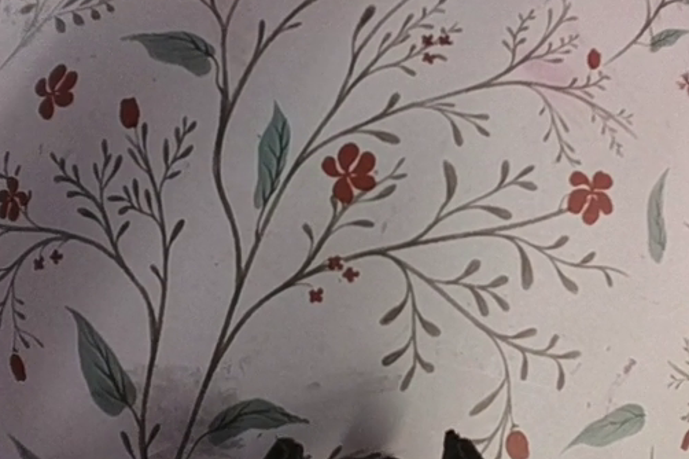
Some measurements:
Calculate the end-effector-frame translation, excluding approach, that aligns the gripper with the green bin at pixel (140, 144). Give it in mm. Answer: no green bin visible
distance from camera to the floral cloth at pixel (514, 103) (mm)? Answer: around 134 mm
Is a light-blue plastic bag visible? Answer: no
